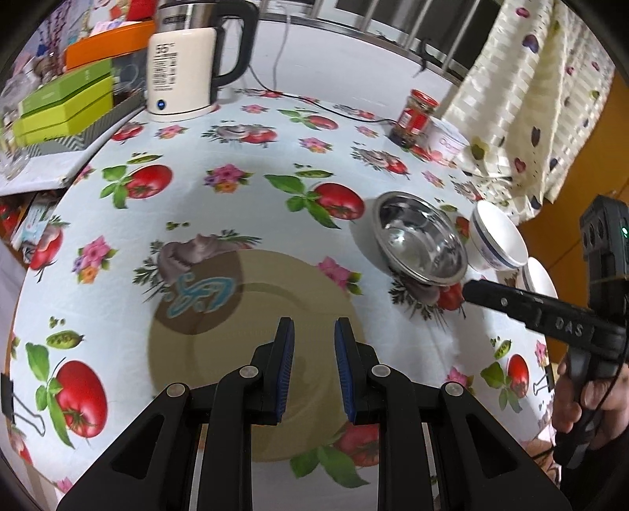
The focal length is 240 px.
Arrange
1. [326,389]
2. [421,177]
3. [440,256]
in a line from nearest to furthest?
[326,389], [440,256], [421,177]

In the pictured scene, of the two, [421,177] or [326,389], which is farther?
[421,177]

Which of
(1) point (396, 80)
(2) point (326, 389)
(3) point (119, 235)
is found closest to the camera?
(2) point (326, 389)

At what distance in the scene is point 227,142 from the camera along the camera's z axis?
0.31 metres

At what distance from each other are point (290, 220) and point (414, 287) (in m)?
0.15

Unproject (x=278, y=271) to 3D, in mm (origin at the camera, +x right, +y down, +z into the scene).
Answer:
(-26, 5, 181)

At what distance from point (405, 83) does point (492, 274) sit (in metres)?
0.61

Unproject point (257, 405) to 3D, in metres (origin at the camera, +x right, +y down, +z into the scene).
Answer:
(-0.018, 0.045, 0.067)

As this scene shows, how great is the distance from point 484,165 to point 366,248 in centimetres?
61.2

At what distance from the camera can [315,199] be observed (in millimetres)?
283

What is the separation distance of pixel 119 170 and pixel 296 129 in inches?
11.79

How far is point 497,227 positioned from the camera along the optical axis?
0.954ft

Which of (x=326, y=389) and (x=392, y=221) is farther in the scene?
(x=392, y=221)

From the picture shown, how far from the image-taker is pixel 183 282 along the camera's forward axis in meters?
0.15

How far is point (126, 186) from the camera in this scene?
0.22 metres

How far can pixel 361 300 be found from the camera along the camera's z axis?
22.1 cm

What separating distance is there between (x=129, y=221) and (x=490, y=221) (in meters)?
0.47

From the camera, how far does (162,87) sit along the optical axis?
0.26 meters

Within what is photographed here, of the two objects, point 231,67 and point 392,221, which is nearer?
point 392,221

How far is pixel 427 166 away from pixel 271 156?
338 millimetres

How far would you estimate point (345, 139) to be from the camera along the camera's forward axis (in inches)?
15.93

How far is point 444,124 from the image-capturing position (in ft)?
1.53

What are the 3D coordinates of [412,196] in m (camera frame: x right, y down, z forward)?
(0.125, -0.085, 0.277)
